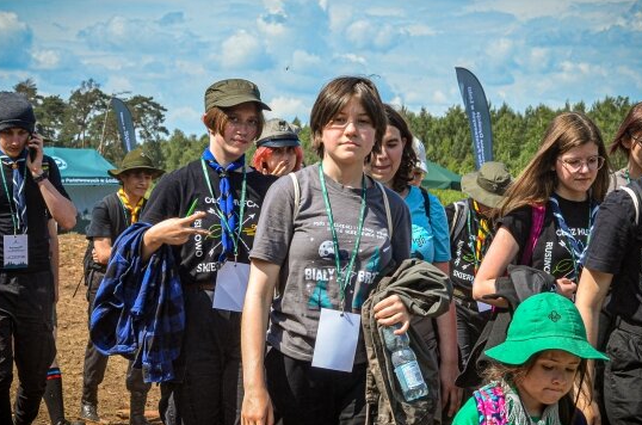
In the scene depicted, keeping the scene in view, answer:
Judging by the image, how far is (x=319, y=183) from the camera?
12.3 feet

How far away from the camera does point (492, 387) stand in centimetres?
318

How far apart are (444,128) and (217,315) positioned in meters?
46.5

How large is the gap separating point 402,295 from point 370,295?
0.17 m

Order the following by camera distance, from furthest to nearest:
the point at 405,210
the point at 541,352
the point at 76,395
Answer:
the point at 76,395
the point at 405,210
the point at 541,352

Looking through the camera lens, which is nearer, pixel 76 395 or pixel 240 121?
pixel 240 121

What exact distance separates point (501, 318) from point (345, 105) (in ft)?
4.83

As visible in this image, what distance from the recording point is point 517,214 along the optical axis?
462 cm

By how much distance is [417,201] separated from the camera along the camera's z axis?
506cm

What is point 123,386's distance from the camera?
10.7m

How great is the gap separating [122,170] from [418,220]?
408cm

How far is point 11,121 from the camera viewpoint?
603 cm

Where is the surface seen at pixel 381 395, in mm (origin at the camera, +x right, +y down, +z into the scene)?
(228, 693, 3491)

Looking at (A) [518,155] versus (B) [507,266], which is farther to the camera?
(A) [518,155]

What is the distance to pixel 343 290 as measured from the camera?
360 centimetres

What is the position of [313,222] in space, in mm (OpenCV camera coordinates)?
(-31, 40, 3650)

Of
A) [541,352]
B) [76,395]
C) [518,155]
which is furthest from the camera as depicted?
[518,155]

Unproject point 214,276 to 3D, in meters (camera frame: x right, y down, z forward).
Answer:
(-0.52, 0.31, 4.49)

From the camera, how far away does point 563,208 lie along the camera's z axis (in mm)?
4702

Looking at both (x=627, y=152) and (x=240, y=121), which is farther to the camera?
(x=627, y=152)

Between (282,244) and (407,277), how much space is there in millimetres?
523

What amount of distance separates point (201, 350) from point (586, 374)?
71.3 inches

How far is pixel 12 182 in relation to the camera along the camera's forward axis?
20.3 feet
